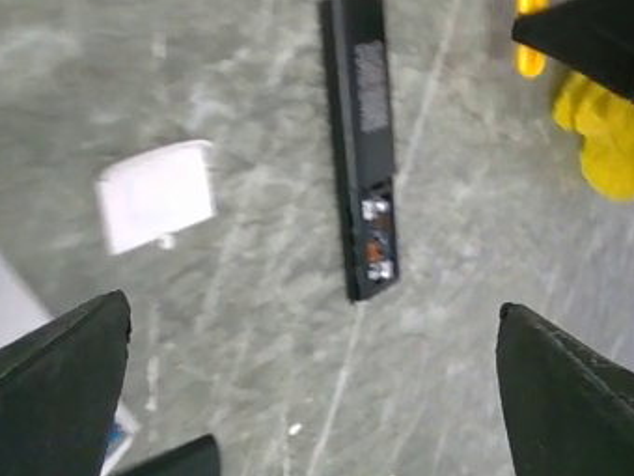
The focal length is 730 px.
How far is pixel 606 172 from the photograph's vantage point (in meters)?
0.582

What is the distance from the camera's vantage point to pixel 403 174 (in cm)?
40.0

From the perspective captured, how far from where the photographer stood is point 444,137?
1.389 feet

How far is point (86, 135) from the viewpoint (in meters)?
0.256

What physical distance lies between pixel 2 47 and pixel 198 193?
0.092 meters

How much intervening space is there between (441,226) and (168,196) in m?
0.202

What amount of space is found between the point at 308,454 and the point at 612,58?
0.262 m

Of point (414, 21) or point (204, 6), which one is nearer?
point (204, 6)

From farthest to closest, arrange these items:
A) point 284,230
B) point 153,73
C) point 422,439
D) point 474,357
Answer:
point 474,357 > point 422,439 > point 284,230 > point 153,73

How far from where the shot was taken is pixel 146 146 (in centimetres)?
27.5

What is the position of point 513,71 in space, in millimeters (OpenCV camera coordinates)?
(130, -109, 474)

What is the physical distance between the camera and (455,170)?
1.443 ft

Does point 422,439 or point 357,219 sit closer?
point 357,219

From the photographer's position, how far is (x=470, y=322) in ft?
1.586

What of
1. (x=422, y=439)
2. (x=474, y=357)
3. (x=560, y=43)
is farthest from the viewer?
(x=474, y=357)

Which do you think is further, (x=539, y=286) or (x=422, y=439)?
(x=539, y=286)

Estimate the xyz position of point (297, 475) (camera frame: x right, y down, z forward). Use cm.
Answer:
(-1.0, 12.0, 37.1)

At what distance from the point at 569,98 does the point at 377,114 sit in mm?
230

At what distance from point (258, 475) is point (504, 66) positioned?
29.0 centimetres

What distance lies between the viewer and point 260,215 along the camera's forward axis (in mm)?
324

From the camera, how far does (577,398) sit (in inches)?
3.81

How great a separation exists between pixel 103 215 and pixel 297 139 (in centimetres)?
10.4

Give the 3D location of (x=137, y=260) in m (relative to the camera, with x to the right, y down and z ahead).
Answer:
(-0.068, 0.008, 0.280)
